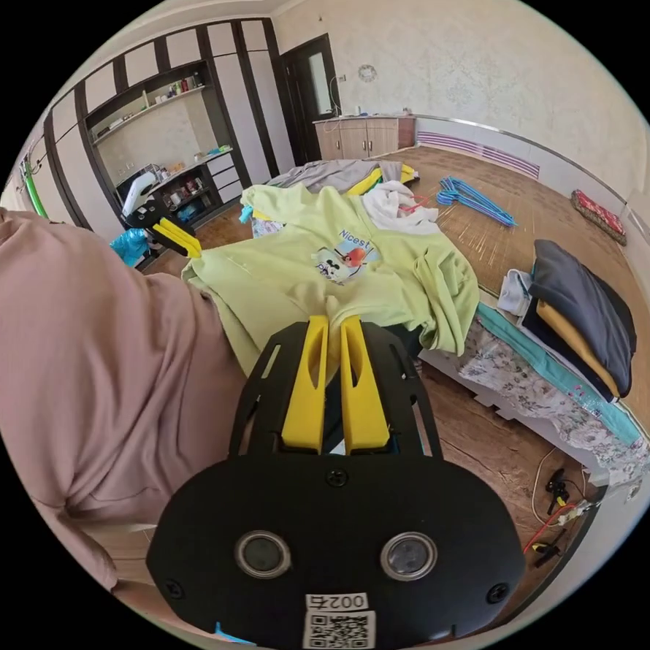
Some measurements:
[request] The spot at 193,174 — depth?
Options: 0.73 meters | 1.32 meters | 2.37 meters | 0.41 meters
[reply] 2.37 meters
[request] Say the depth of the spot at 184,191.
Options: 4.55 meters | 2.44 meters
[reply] 2.44 meters
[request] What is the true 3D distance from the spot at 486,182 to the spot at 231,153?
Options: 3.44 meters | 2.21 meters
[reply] 3.44 meters
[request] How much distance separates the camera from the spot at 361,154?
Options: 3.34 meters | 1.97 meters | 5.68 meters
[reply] 1.97 meters
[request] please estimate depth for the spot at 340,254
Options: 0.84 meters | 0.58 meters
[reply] 0.58 meters
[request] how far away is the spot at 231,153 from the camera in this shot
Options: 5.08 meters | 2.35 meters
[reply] 2.35 meters
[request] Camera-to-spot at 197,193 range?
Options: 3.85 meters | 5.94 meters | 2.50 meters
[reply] 2.50 meters
